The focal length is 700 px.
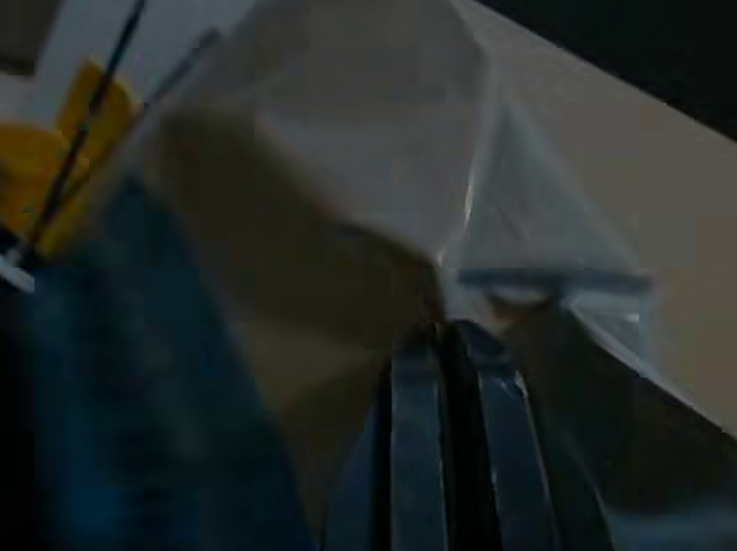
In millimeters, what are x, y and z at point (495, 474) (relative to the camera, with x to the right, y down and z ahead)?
(13, 20, 73)

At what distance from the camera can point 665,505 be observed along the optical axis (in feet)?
0.310

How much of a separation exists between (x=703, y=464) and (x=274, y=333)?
0.068 m

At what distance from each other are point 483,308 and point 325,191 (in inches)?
1.32

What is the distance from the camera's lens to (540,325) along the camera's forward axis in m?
0.121

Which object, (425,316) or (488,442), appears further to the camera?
(425,316)

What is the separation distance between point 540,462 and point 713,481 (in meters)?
0.035

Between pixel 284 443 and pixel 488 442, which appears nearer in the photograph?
pixel 488 442

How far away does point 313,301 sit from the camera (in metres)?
0.117

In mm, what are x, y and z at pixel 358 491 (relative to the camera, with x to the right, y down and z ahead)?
(-1, 21, 71)

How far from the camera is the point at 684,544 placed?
9.1 cm

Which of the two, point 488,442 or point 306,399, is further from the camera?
point 306,399

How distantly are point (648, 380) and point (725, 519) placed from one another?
0.066 feet

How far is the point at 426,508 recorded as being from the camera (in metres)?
0.072

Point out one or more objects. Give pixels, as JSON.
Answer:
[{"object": "clear plastic wrapper", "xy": [382, 174]}]

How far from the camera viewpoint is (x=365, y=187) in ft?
0.385

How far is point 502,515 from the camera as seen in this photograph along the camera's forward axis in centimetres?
7.0

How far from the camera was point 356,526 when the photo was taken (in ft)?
0.224
